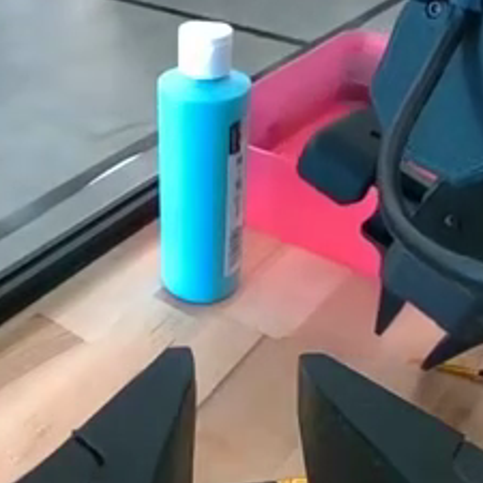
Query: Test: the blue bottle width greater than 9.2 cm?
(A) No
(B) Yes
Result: (A) No
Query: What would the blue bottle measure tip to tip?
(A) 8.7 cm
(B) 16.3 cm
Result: (B) 16.3 cm
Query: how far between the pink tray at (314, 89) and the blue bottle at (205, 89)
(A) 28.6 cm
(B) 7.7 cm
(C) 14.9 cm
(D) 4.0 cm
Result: (A) 28.6 cm
